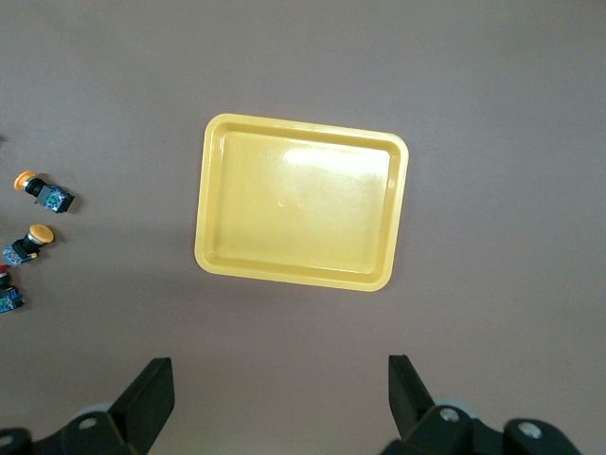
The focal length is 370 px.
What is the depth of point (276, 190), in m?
0.63
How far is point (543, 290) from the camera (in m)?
0.64
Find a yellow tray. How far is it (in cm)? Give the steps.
Pixel: (299, 206)
Edges: (200, 191), (398, 214)
Apparent size = sqrt((398 - 200)^2 + (214 - 191)^2) = 199 px
Physical size ≈ 32.9 cm
Depth = focal length * physical size / apparent size = 370 * 32.9 / 199 = 61.2 cm
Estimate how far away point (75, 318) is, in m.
0.65
